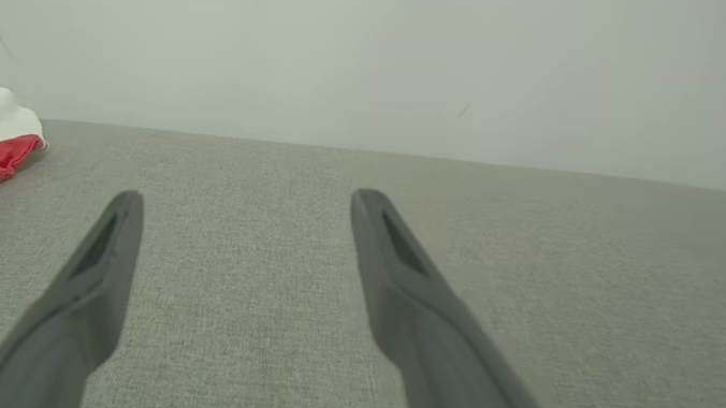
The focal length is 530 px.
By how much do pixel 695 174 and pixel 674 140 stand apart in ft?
0.195

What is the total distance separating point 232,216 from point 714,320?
0.290 meters

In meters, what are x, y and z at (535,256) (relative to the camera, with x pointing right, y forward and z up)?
(0.109, 0.373, -0.034)

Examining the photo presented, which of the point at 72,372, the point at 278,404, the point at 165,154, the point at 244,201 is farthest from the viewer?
the point at 165,154

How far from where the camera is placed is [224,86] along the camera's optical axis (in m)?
0.645

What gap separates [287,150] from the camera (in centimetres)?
46.6

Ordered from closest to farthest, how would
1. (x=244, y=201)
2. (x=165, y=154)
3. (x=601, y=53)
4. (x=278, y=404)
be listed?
(x=278, y=404)
(x=244, y=201)
(x=165, y=154)
(x=601, y=53)

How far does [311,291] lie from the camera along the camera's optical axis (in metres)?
0.295

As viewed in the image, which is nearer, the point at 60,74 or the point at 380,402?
the point at 380,402

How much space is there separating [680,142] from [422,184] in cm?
46.8

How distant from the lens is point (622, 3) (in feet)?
2.192

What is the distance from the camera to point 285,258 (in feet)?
1.033

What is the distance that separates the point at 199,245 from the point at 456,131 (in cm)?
47.1

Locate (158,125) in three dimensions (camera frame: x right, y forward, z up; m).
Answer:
(-0.263, 0.655, 0.104)

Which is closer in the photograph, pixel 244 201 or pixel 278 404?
pixel 278 404

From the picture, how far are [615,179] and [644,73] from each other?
242 millimetres

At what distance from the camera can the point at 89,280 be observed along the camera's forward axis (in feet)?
0.250

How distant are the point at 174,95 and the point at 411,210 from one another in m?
0.393

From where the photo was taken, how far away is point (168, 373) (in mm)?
230

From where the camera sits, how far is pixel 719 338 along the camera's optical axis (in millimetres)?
336

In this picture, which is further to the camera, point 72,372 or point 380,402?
point 380,402

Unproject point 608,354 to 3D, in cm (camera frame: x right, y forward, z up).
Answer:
(12.4, 30.5, -7.8)

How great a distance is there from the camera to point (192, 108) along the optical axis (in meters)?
0.652
